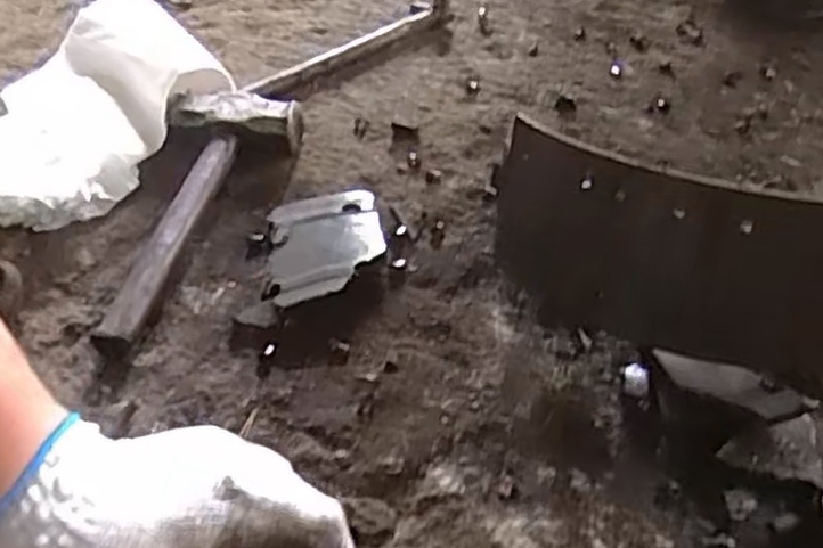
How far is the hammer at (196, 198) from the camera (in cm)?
75.4
